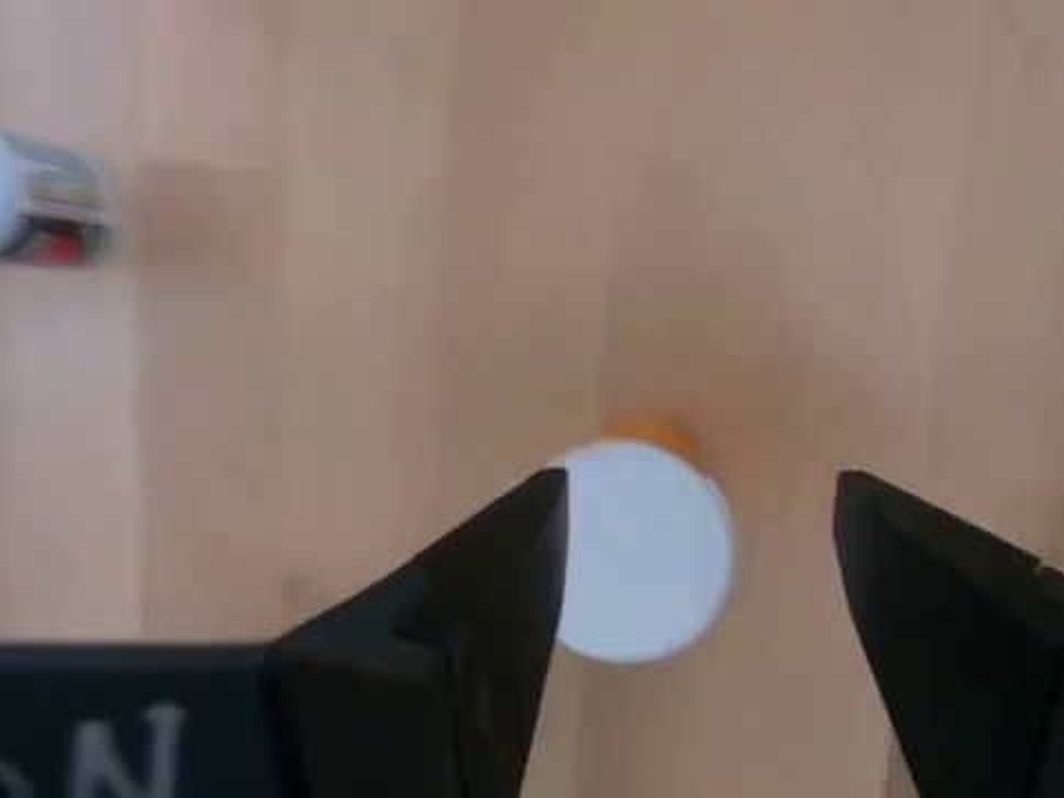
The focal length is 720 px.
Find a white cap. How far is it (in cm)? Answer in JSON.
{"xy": [635, 553], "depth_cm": 14.8}
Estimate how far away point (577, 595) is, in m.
0.150
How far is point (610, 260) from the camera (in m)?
0.205
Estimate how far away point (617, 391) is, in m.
0.209
